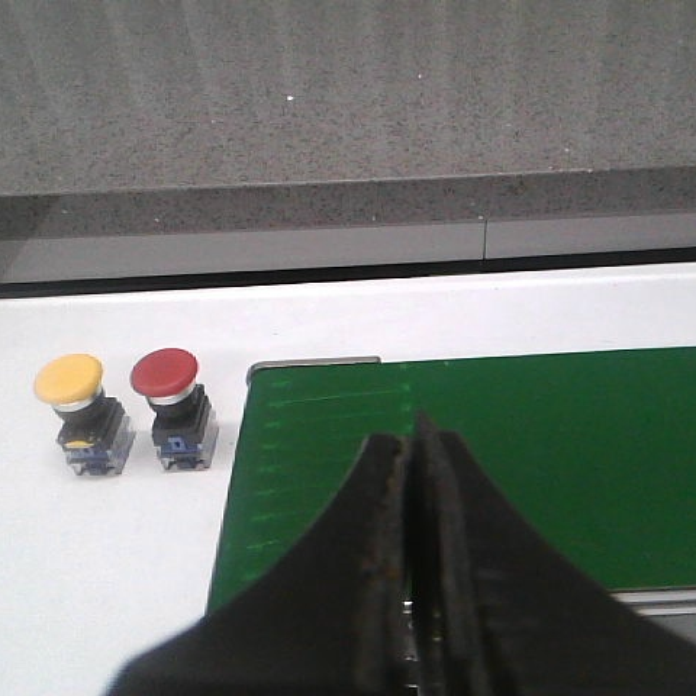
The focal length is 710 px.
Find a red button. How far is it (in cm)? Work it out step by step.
Location: (166, 370)
Opposite edges: (130, 375), (197, 369)
Size in pixels = √((197 − 130)² + (375 − 369)²) = 67 px
True size ≈ 3.8 cm
Distance from the camera = focal length × true size / size in pixels = 710 × 3.8 / 67 = 40.3 cm
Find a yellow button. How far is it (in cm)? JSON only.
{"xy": [68, 380], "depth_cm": 41.4}
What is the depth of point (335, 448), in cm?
38.0
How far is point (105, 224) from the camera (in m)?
0.558
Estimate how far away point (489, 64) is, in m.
0.697
